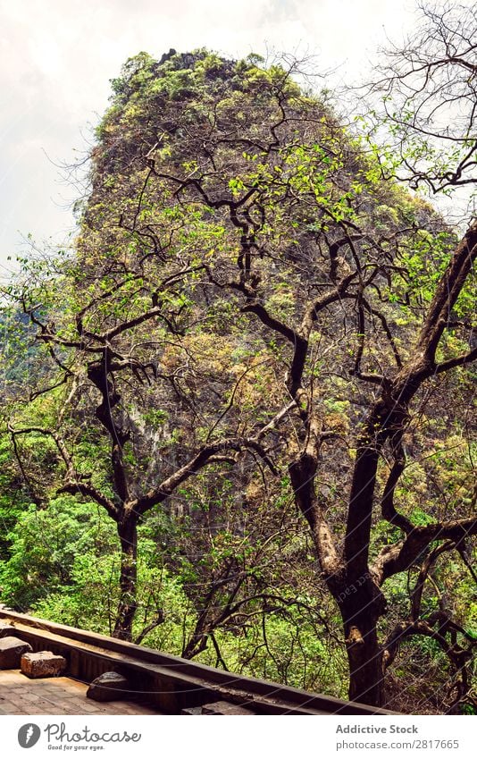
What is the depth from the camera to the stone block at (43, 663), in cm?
406.2
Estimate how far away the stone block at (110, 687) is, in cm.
353.1
